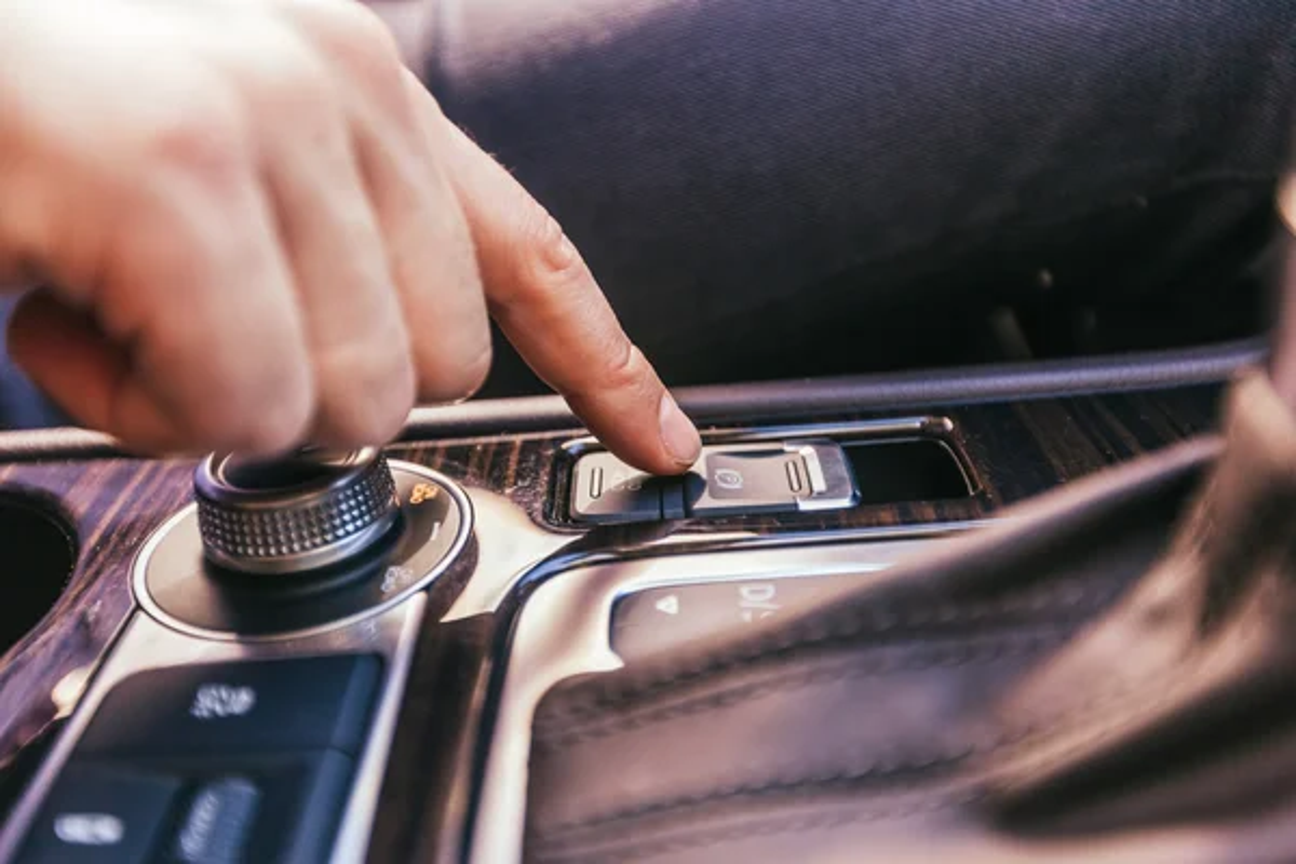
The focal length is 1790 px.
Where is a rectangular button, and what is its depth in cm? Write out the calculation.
Pixel: (238, 709)
Edges: (87, 729), (376, 692)
Size in pixels = √((376 - 87)² + (729 - 692)²) = 291 px
Actual size ≈ 5.9 cm
Depth = focal length · actual size / size in pixels = 1790 · 5.9 / 291 = 36.3 cm
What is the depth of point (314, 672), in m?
0.368
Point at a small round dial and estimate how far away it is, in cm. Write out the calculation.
Pixel: (294, 508)
Edges: (199, 519), (396, 500)
Size in pixels = √((396 - 199)² + (519 - 500)²) = 198 px
Actual size ≈ 4.4 cm
Depth = focal length · actual size / size in pixels = 1790 · 4.4 / 198 = 39.8 cm
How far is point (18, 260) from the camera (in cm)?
30.2
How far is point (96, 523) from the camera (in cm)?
43.5
